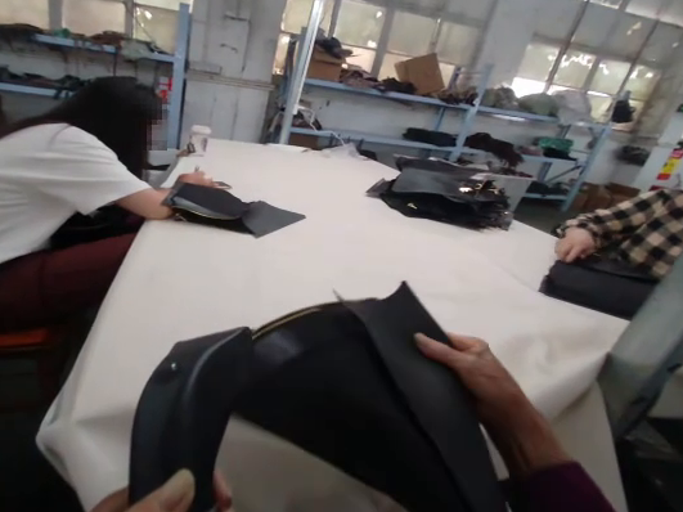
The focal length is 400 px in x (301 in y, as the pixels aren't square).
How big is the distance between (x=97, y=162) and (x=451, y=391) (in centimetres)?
88.1

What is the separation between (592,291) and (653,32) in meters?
6.455

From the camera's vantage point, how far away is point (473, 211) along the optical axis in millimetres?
1285

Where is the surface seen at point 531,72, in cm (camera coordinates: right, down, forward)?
(233.6, -297.8, 456.7)

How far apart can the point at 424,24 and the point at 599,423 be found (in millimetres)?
5029

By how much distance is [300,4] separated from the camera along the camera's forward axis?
3.126 metres

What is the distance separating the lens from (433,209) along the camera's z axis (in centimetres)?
127.6

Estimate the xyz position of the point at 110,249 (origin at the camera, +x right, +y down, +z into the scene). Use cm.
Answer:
(-52.4, -2.3, 88.7)

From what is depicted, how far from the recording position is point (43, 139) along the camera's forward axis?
2.471 ft

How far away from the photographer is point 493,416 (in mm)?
388

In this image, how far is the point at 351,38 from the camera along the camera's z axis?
3603 millimetres

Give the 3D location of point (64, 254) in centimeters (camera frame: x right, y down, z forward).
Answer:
(-60.1, -0.8, 84.5)

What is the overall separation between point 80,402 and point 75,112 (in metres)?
0.897

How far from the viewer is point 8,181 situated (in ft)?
2.490

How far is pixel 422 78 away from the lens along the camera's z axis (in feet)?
11.494

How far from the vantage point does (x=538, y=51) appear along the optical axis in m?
4.414

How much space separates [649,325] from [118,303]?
68.5 cm
